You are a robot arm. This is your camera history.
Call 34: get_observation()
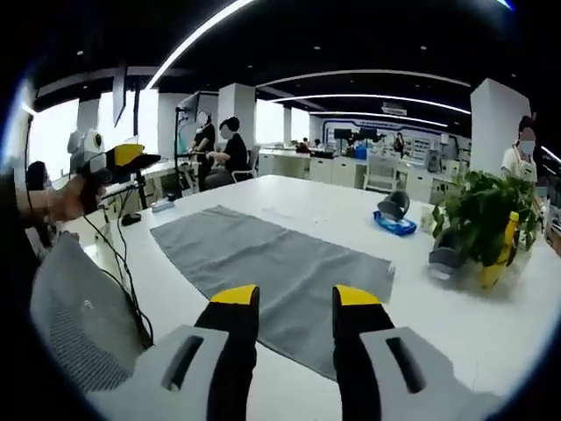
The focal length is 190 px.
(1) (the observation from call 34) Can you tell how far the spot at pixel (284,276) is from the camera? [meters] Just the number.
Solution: 0.382
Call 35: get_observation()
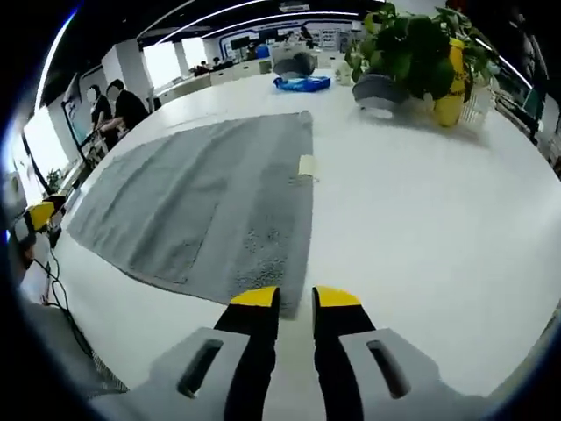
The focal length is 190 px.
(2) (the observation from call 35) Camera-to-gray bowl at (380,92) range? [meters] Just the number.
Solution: 0.259
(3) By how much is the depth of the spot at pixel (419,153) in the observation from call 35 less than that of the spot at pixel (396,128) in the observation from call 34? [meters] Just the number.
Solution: 5.217
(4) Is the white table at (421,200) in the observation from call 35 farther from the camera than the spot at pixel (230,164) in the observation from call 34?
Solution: no
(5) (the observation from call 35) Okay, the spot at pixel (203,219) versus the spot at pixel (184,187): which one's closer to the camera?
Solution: spot at pixel (203,219)
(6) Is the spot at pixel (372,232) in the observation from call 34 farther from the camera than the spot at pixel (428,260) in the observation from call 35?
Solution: yes
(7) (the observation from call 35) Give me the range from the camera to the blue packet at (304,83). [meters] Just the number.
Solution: 0.437
